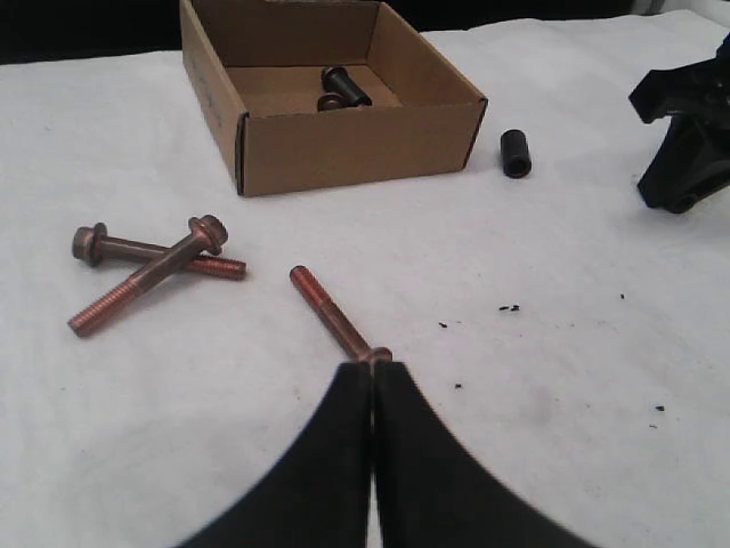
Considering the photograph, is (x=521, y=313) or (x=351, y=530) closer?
(x=351, y=530)

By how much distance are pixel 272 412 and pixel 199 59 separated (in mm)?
222

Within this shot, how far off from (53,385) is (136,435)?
0.126 feet

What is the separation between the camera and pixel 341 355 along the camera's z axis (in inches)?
9.40

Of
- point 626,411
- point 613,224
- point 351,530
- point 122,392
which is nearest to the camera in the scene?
point 351,530

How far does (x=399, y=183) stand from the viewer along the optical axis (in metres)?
0.34

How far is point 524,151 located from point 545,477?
8.47 inches

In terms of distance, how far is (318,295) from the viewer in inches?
9.91

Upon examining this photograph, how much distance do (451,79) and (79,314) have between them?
247mm

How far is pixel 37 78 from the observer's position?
1.164 ft

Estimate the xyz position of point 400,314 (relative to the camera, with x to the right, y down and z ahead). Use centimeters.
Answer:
(1.6, 3.0, 26.2)

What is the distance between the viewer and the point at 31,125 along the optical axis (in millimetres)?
319

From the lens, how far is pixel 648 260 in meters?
0.32

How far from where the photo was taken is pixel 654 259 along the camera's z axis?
325mm

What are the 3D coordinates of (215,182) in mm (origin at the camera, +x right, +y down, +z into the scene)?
(-83, -37, 310)

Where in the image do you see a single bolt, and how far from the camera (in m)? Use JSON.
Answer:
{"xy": [329, 309], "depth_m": 0.246}

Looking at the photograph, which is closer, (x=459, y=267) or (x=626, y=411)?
(x=626, y=411)

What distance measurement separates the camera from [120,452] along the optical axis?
0.20m

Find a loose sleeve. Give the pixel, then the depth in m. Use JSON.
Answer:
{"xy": [514, 151], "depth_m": 0.363}
